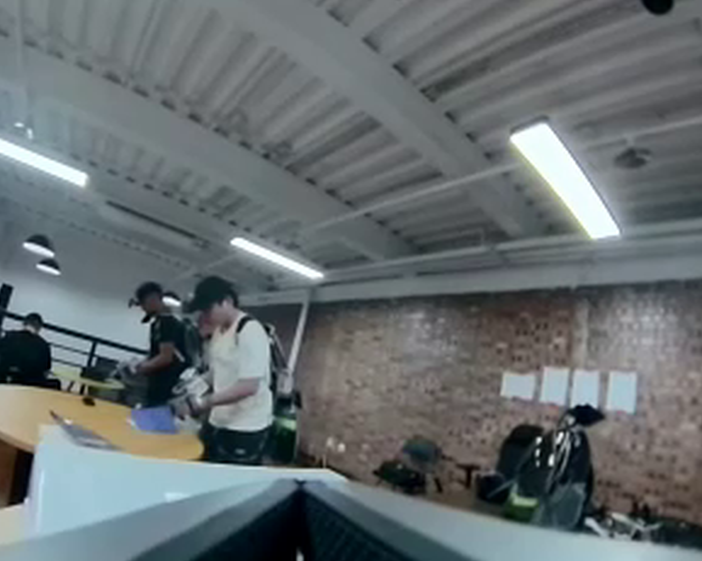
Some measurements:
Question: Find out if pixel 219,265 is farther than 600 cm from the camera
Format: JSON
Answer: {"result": false}

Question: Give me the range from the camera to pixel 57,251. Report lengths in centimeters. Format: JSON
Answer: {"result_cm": 338}

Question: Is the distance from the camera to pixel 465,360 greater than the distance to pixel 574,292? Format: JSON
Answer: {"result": true}

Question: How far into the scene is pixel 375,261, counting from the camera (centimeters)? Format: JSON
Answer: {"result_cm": 388}

